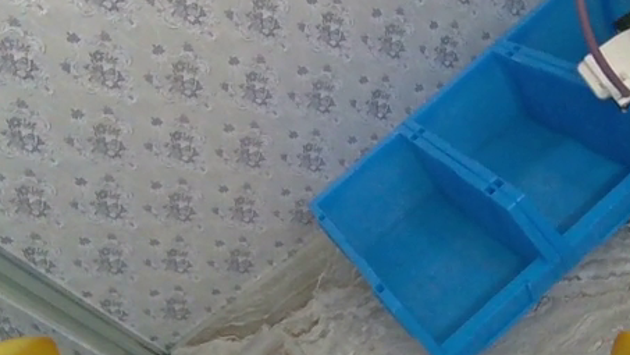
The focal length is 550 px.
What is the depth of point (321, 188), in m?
0.774
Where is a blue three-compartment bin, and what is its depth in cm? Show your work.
Pixel: (516, 171)
Edges: (470, 64), (614, 232)
Span in the image = √((614 − 470)² + (232 − 64)²) = 221 px
Real span ≈ 25.4 cm
Distance from the camera = focal length × real span ÷ span in the image = 550 × 25.4 ÷ 221 = 63.2 cm
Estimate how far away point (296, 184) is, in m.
0.757
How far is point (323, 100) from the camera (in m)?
0.710
